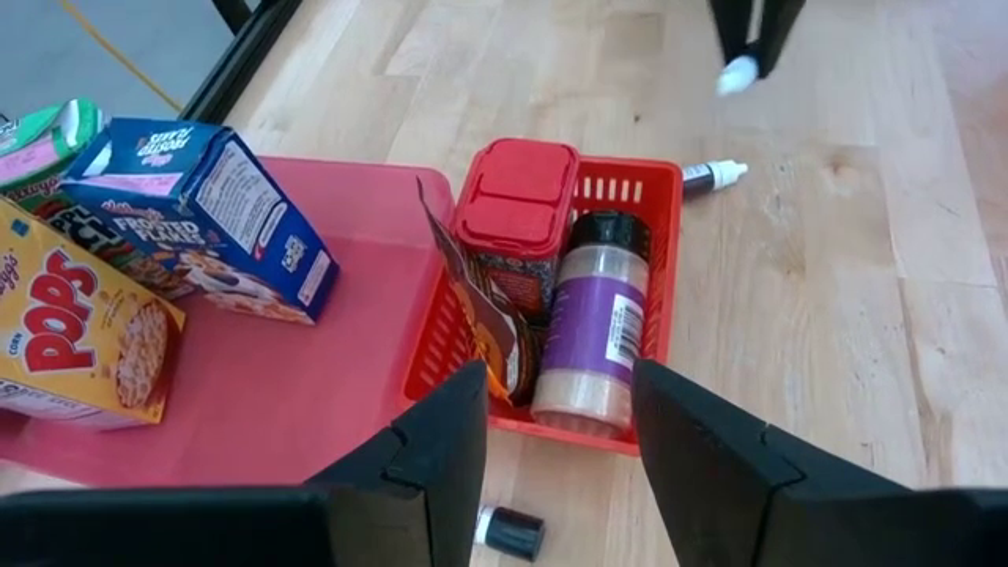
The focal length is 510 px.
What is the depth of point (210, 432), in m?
0.290
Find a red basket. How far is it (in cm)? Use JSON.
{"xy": [632, 186], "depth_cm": 27.8}
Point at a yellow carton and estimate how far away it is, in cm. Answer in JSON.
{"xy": [88, 329], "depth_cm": 25.8}
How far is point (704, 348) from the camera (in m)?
0.276
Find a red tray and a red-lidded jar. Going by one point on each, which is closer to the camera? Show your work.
Red tray: at (285, 388), depth ≈ 29.7 cm
Red-lidded jar: at (512, 213), depth ≈ 23.0 cm
Depths: 23.0 < 29.7
Closer: red-lidded jar
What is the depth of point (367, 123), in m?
0.398
